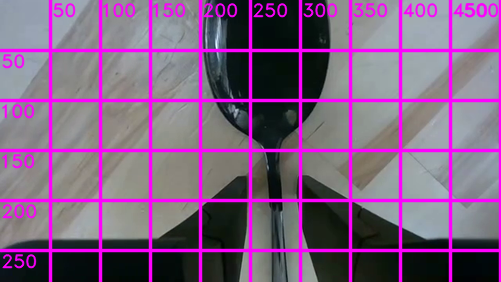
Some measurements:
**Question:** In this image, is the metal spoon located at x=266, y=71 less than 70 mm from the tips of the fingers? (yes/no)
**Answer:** yes

